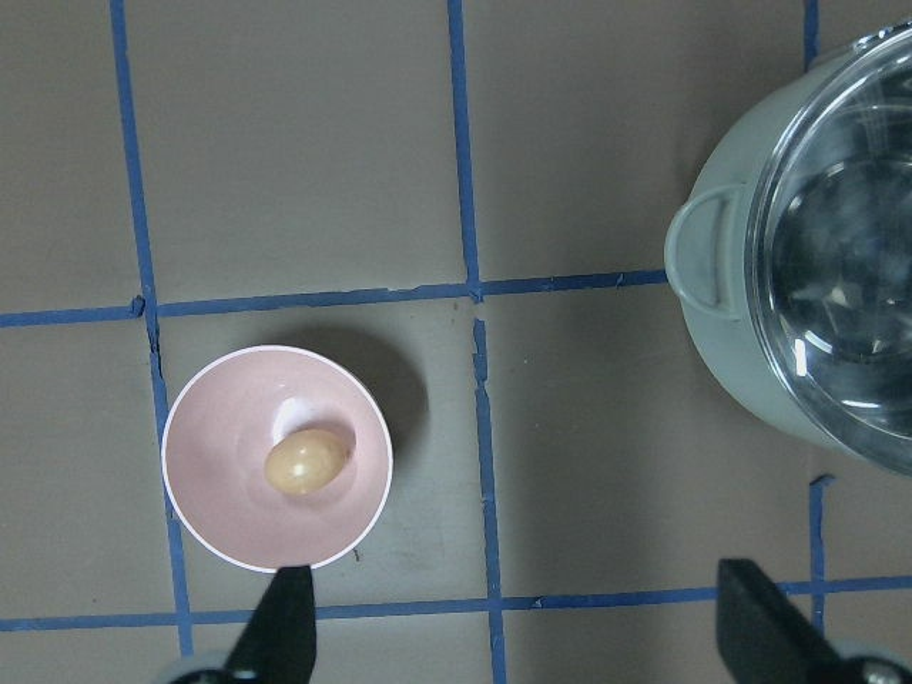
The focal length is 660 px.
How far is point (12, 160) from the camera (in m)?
0.480
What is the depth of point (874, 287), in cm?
42.2
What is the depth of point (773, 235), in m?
0.343
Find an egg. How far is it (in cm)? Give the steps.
Location: (308, 462)
Opposite edges: (273, 486), (346, 429)
Size in the image = √((346 − 273)² + (486 − 429)²) = 93 px
True size ≈ 6.3 cm
Depth = focal length × true size ÷ size in the image = 660 × 6.3 ÷ 93 = 44.7 cm
